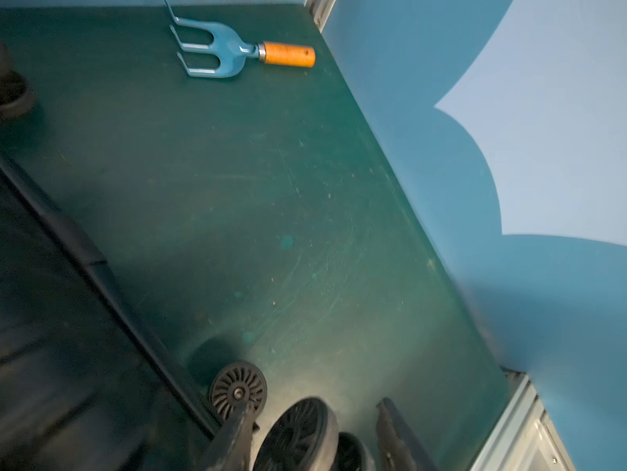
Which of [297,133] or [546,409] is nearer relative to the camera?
[297,133]

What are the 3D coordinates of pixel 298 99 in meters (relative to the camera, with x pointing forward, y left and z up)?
(0.375, 0.021, 0.180)

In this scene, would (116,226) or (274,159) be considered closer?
(116,226)

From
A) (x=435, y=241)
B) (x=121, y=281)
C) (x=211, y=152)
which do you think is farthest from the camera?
(x=435, y=241)

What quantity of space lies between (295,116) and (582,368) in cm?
51.9

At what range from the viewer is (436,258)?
0.414m

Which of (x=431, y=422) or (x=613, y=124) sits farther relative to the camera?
(x=431, y=422)

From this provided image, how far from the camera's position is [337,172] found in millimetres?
374

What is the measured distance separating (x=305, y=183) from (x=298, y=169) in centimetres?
1.9

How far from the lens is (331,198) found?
35.9 cm

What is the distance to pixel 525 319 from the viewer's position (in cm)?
38.9

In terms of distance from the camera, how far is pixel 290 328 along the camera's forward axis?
29.6cm

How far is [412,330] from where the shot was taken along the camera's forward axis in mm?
366

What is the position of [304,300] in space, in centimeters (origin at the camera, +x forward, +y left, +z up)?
(31.0, 1.0, -7.2)

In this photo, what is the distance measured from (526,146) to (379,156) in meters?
0.183

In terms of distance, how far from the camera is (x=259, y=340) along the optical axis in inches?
11.01

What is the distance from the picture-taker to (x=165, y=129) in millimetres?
289

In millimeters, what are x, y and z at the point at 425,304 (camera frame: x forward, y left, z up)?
(385, -166, -95)

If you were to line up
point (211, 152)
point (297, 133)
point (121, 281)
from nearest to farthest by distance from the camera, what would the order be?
point (121, 281) < point (211, 152) < point (297, 133)

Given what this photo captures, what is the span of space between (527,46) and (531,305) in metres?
0.313

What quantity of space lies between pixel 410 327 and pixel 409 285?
0.055m

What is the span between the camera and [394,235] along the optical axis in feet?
1.277

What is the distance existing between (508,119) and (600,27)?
9.4 cm
